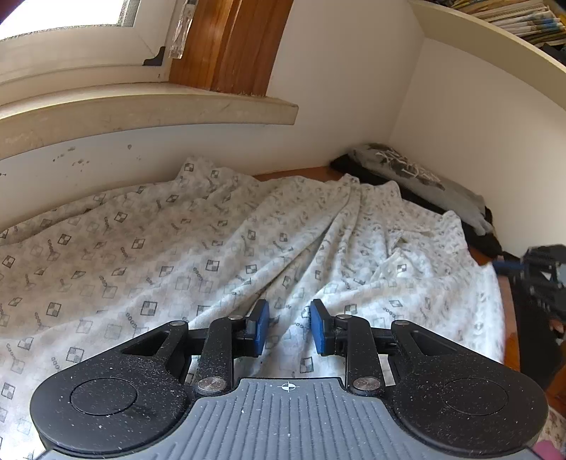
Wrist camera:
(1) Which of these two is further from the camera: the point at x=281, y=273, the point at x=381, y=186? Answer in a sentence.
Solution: That's the point at x=381, y=186.
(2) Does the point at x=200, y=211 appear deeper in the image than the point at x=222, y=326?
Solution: yes
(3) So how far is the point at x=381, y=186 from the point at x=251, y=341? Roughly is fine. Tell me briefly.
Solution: Roughly 36 centimeters.
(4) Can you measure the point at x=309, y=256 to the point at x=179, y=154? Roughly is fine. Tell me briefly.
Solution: Somewhere around 16 centimeters.
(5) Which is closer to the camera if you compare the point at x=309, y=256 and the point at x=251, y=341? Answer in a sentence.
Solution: Pretty sure it's the point at x=251, y=341.
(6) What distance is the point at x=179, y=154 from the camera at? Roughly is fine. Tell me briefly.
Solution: Roughly 24 centimeters.
